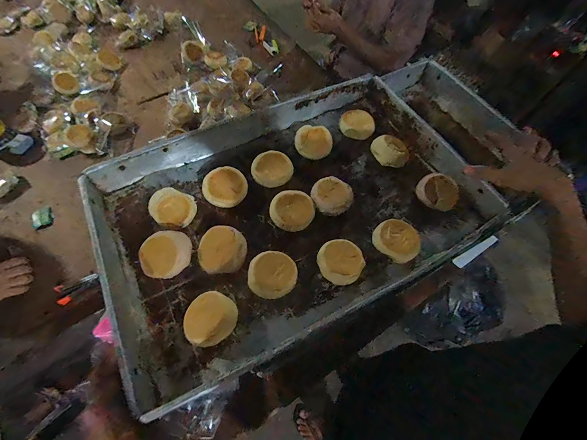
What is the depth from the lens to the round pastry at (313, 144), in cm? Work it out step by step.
Edge pixels: (294, 142), (333, 142)
Real size parallel to the image plane: about 8.1 cm
Size in the image = 333 - 294 = 39 px
Focal length: about 290 px
Depth = focal length * real size / size in the image = 290 * 8.1 / 39 = 60.2 cm
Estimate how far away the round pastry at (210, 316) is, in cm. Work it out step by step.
Edge pixels: (209, 291), (209, 347)
Real size parallel to the image plane: about 8.1 cm
Size in the image = 347 - 291 = 56 px
Depth = focal length * real size / size in the image = 290 * 8.1 / 56 = 41.9 cm
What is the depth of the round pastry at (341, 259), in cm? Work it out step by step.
Edge pixels: (316, 262), (365, 262)
Real size parallel to the image plane: about 8.0 cm
Size in the image = 365 - 316 = 49 px
Depth = focal length * real size / size in the image = 290 * 8.0 / 49 = 47.3 cm
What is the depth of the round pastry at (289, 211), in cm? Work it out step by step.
Edge pixels: (268, 211), (315, 211)
Real size parallel to the image plane: about 8.3 cm
Size in the image = 315 - 268 = 47 px
Depth = focal length * real size / size in the image = 290 * 8.3 / 47 = 51.2 cm
